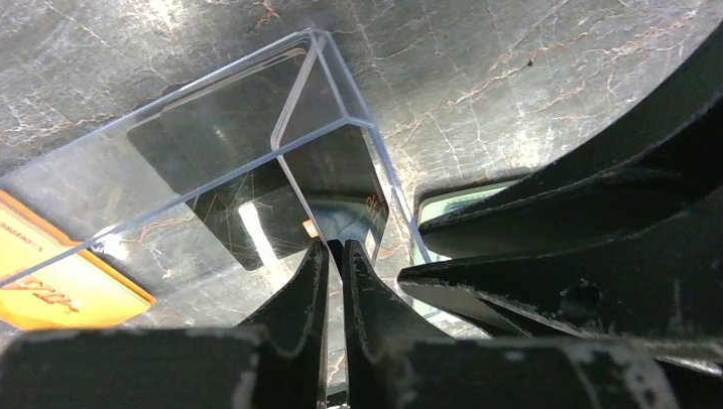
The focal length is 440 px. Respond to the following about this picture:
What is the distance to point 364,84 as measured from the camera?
0.163m

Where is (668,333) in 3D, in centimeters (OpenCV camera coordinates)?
(4.0, 1.7, 5.8)

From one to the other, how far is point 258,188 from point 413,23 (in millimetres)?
89

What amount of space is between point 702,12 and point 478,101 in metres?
0.093

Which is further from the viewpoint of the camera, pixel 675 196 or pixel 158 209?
pixel 158 209

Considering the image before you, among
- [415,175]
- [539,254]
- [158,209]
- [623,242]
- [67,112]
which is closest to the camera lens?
[623,242]

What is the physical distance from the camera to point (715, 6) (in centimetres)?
17.5

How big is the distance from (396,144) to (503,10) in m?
0.064

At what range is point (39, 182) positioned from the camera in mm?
159

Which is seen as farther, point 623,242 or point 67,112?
point 67,112

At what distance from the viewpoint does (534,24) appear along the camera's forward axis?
0.162 metres

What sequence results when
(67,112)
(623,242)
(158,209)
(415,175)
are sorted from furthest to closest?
(415,175) → (158,209) → (67,112) → (623,242)

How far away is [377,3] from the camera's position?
144 millimetres

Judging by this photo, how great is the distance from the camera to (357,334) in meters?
0.073

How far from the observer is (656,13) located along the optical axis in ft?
0.560

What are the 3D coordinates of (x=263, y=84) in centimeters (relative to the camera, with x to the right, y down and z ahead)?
(-3.5, -4.3, 15.4)

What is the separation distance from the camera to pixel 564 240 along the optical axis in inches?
4.42

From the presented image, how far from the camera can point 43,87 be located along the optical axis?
13.6 centimetres

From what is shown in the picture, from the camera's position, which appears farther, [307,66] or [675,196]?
[307,66]

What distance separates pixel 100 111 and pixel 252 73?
0.178 ft

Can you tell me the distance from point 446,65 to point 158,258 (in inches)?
5.97

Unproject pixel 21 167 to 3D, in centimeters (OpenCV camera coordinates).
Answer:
(-12.5, -1.3, 15.3)

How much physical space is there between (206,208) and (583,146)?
0.144 m
